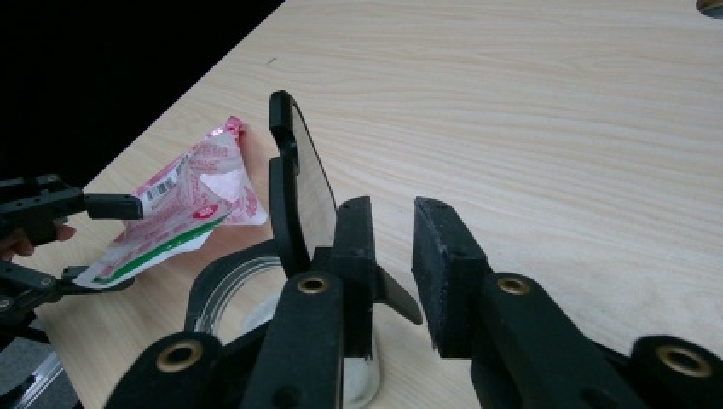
depth from camera for the point at [717, 118]
I need it in inches. Just the number. -> 9.3
depth from camera for the point at [263, 215]
I need it in inches. Just the number. -> 12.7
depth from camera for the point at [485, 312]
I need it in inches. Just the number. -> 2.7
